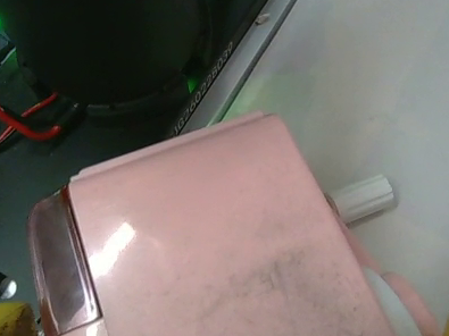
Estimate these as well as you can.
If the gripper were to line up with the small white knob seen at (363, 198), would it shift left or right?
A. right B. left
A
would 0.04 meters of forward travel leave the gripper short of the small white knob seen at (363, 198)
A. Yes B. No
A
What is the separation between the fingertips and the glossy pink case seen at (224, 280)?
1.4 centimeters.
